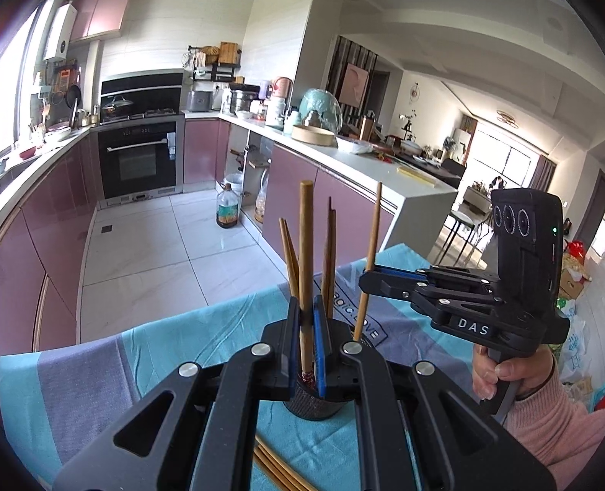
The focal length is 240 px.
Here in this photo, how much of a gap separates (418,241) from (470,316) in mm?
871

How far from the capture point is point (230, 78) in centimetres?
197.8

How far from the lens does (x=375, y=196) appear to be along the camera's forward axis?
2.474ft

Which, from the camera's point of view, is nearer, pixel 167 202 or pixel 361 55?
pixel 167 202

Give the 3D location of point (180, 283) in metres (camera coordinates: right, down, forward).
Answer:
(-0.700, 0.222, 1.212)

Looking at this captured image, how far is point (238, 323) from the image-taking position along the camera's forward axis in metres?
0.320

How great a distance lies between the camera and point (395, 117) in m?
3.584

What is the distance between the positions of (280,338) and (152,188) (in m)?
2.274

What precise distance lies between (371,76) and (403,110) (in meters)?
0.964

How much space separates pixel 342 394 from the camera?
0.208 feet

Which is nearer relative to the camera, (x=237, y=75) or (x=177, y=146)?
(x=177, y=146)

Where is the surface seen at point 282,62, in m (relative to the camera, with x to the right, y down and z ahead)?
(-0.155, -1.399, 1.393)

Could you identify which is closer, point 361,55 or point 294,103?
point 294,103

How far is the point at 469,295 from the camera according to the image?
0.509 feet

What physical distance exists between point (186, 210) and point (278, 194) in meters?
1.008

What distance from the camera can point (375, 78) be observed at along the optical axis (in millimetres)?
3035

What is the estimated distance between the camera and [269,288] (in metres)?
0.382
